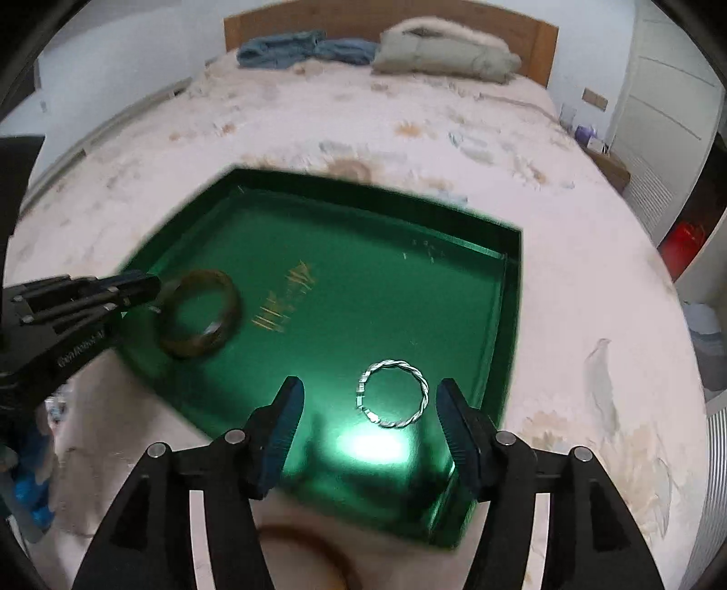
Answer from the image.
Q: Camera-to-point (202, 502) range, in inches? Tell me briefly.
A: Point (202, 502) has a depth from the camera of 4.3 inches.
Q: Camera-to-green metal tray @ (363, 282) range, in inches? Use a full sentence.
A: The green metal tray @ (363, 282) has a depth from the camera of 7.9 inches.
Q: Camera-to-point (391, 540) range, in inches? Tell me briefly.
A: Point (391, 540) has a depth from the camera of 4.1 inches.
Q: Camera-to-point (369, 105) range, in inches? Tell me briefly.
A: Point (369, 105) has a depth from the camera of 19.2 inches.
